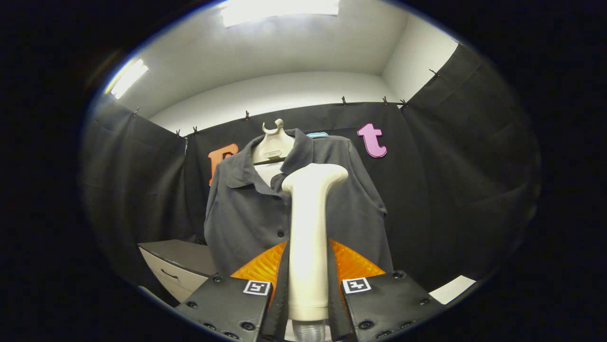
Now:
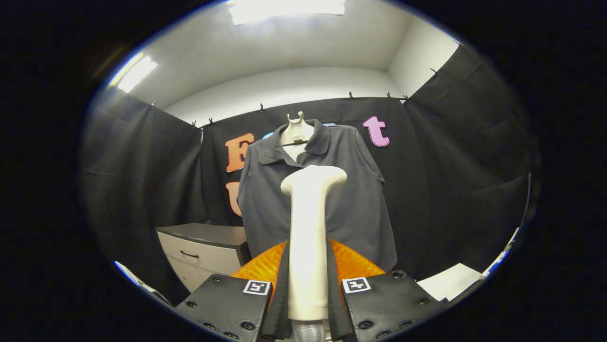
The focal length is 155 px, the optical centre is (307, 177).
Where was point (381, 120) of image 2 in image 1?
[377, 127]
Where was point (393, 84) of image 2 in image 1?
[388, 89]
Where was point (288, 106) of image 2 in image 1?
[274, 113]
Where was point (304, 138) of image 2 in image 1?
[281, 155]
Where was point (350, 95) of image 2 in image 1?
[343, 100]
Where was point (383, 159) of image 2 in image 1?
[379, 172]
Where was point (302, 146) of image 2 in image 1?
[279, 165]
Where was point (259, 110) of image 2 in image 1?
[244, 118]
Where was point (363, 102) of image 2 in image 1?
[357, 108]
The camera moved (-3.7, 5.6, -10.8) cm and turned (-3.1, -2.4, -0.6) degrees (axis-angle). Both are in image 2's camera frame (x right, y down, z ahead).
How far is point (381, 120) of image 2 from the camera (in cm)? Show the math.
In image 1: (377, 127)
Lens distortion: too large to triangulate
Depth by eye ~ 105.9 cm
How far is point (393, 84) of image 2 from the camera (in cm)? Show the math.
In image 1: (388, 89)
Lens distortion: too large to triangulate
Depth by eye ~ 176.9 cm
